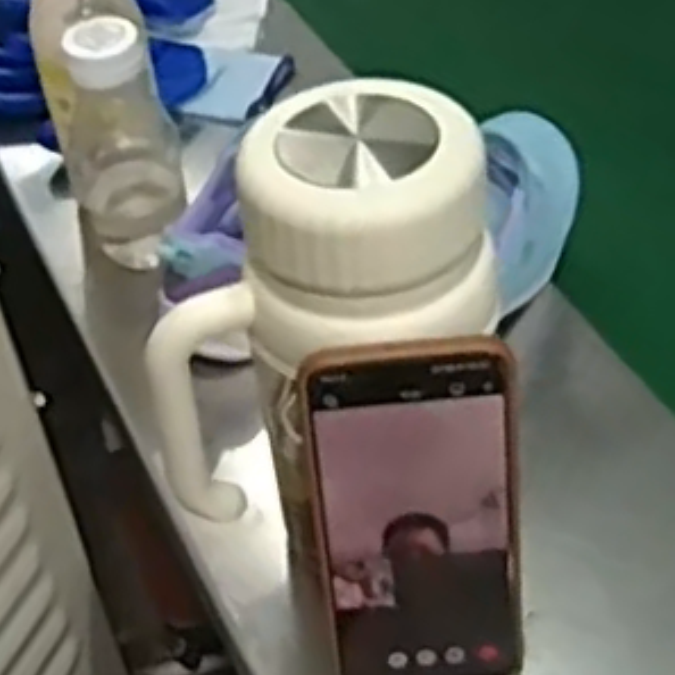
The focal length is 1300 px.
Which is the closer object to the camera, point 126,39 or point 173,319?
point 173,319

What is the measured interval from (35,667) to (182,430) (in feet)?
0.939

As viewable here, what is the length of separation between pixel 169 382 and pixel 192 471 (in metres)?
0.055

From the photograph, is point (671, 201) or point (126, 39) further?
point (671, 201)

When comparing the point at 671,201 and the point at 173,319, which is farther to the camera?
the point at 671,201

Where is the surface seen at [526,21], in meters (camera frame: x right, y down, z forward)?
(0.140, -0.233, 0.979)

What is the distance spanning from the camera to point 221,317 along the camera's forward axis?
47.8cm

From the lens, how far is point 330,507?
490 mm

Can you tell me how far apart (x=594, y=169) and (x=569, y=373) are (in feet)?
0.716

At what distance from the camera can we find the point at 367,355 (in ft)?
1.492

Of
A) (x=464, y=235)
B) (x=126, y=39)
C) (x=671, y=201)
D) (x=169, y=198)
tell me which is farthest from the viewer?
(x=671, y=201)

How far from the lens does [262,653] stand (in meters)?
0.547

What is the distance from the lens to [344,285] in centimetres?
44.4

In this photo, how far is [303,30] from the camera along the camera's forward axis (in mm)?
930

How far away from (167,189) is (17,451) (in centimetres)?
17.3

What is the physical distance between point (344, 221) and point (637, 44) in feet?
1.949

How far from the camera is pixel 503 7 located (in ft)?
3.269

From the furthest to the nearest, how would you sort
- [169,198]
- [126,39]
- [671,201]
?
[671,201]
[169,198]
[126,39]

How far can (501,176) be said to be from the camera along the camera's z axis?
63.4 cm

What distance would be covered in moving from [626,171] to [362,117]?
430 mm

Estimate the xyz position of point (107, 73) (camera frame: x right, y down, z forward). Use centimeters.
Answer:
(-11.5, -13.1, 66.4)

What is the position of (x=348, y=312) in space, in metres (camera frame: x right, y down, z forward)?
(0.004, -0.009, 0.471)

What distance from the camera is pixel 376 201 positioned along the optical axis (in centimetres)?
43.8
